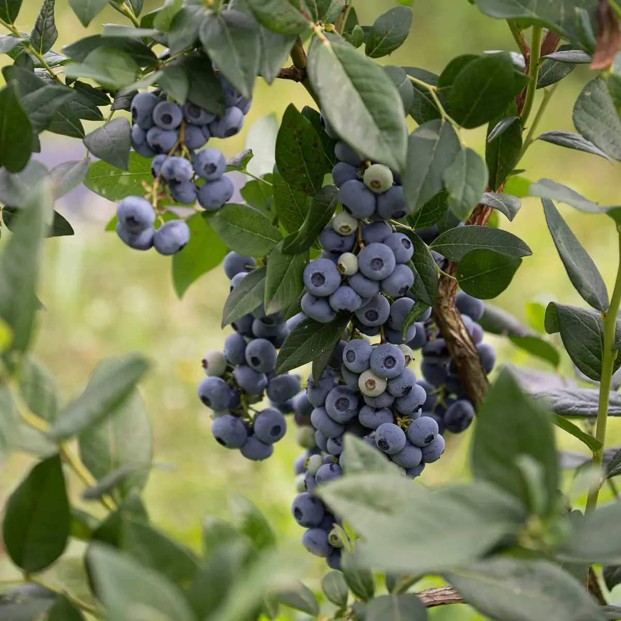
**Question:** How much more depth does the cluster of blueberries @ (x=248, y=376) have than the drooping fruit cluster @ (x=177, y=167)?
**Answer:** 12.4cm

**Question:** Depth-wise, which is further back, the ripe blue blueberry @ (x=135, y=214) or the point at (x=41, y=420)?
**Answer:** the ripe blue blueberry @ (x=135, y=214)

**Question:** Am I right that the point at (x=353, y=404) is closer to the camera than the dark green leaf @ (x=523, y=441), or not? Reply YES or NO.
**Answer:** NO

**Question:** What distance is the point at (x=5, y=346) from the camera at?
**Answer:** 34.8cm

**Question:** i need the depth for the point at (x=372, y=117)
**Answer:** 40.6cm

